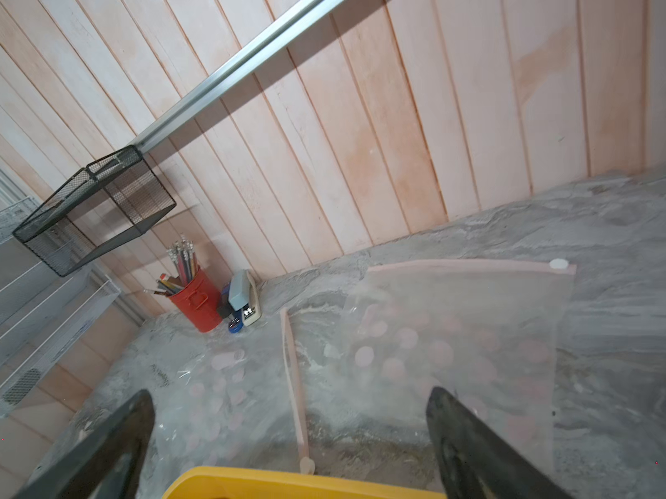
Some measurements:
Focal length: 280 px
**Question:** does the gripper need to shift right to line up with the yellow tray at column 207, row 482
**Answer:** No

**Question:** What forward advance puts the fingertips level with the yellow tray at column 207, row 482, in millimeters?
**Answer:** That'd be 95 mm.

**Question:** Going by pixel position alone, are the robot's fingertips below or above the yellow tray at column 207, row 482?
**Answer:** In the 2D image, the robot's fingertips are above the yellow tray at column 207, row 482.

